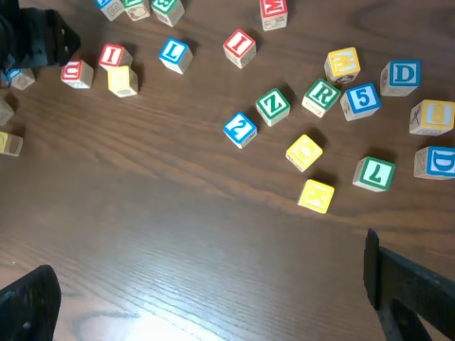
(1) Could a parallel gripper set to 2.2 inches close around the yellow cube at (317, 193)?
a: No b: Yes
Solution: b
